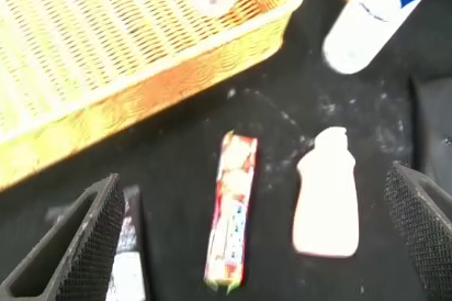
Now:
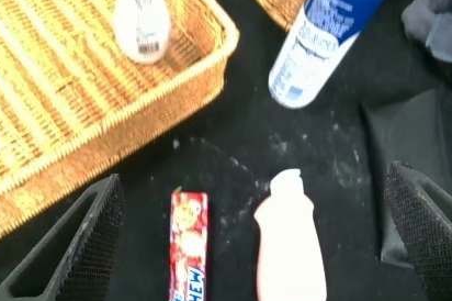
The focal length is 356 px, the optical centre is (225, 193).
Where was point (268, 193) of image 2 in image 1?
[312, 148]
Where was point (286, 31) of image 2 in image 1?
[346, 0]
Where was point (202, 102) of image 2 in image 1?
[259, 58]
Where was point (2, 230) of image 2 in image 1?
[73, 147]
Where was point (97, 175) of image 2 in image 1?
[159, 111]
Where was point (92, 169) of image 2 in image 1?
[156, 105]
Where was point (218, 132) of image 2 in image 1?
[271, 87]
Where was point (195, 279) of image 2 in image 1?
[239, 211]
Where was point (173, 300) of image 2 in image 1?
[216, 229]
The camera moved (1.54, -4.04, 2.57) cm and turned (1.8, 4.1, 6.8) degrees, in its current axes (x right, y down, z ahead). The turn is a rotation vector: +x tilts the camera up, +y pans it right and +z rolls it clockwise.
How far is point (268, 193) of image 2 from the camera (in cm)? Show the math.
Match in image 1: (312, 148)
Lens distortion: small
Corrected for the turn = (312, 148) rotated by (-1.8, -4.1, -6.8) degrees = (280, 152)
Parallax in y = 152 − 193 = -41 px
Pixels from centre = 152 − 193 = -41 px
Depth = (focal length × move down − pixels from centre × move ahead) / parallax = (356 × (-4.04) − (-41) × 2.57) / (-41) = (-1438.24 − (-105.37)) / (-41) = -1332.87 / (-41) = 32.5 cm
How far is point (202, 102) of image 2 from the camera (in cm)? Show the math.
Match in image 1: (259, 58)
Lens distortion: small
Corrected for the turn = (259, 58) rotated by (-1.8, -4.1, -6.8) degrees = (218, 69)
Parallax in y = 69 − 102 = -33 px
Pixels from centre = 69 − 193 = -124 px
Depth = (focal length × move down − pixels from centre × move ahead) / parallax = (356 × (-4.04) − (-124) × 2.57) / (-33) = (-1438.24 − (-318.68)) / (-33) = -1119.56 / (-33) = 33.9 cm
